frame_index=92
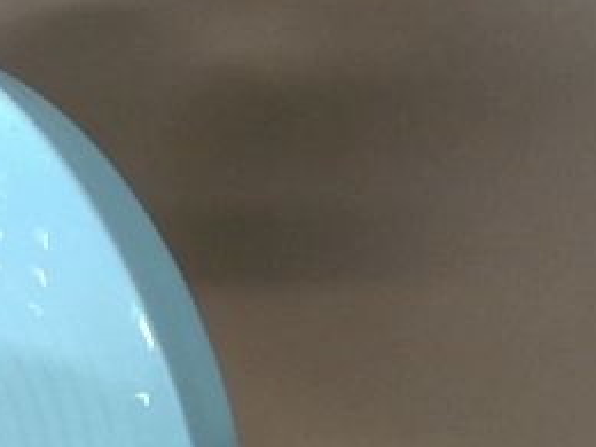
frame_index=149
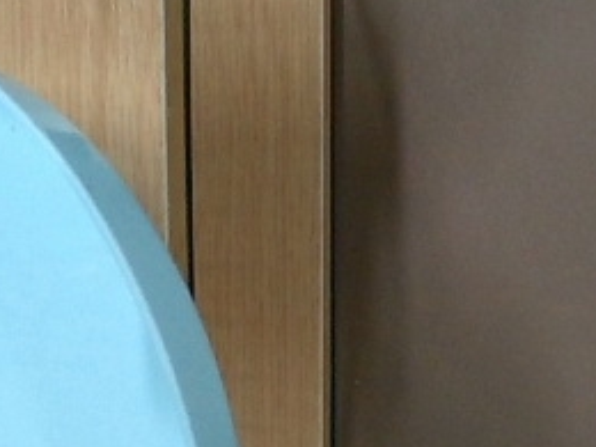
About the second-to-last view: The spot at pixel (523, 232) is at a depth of 32.9 centimeters.
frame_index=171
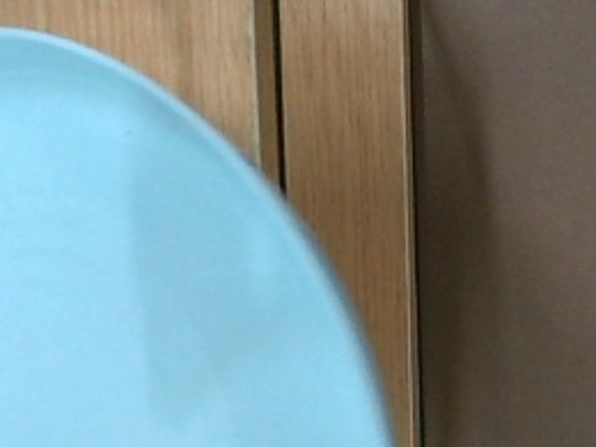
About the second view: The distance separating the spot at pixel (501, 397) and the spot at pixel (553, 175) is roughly 9.6 centimeters.
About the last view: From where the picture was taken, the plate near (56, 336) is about 20.1 centimeters away.
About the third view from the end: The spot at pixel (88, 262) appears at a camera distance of 15.7 centimeters.
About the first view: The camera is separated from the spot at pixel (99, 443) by 16.7 centimeters.
